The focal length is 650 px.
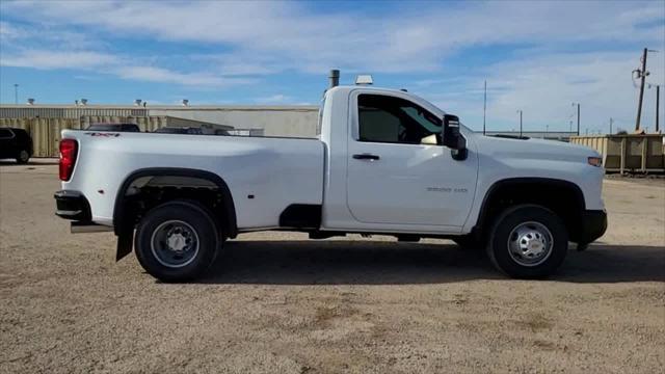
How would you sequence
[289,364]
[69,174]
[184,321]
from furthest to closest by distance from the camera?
[69,174], [184,321], [289,364]

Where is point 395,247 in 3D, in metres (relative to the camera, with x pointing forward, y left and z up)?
(9.36, -0.91, -0.88)

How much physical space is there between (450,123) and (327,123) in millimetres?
1345

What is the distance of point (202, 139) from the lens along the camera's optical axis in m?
6.84

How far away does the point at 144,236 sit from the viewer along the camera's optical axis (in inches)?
265

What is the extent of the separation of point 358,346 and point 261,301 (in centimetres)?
149

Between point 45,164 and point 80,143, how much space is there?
93.7 feet

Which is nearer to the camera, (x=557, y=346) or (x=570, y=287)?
(x=557, y=346)

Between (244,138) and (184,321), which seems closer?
(184,321)

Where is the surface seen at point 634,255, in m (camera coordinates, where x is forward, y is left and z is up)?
(9.13, -4.26, -0.96)

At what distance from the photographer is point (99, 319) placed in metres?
5.44

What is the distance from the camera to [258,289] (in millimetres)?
6645

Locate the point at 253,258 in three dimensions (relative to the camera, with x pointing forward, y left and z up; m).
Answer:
(8.29, 1.02, -0.91)

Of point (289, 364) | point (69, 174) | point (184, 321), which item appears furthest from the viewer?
point (69, 174)

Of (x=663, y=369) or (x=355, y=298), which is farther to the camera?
(x=355, y=298)

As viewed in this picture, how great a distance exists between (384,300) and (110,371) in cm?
281

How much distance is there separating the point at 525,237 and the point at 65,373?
498 cm

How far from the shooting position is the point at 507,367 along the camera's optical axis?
181 inches

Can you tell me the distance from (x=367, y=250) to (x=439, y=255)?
99 cm

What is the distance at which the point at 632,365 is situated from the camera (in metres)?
4.72

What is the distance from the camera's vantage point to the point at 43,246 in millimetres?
8672

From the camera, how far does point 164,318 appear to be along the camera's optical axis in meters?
5.52

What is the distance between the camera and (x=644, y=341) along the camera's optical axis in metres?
5.27
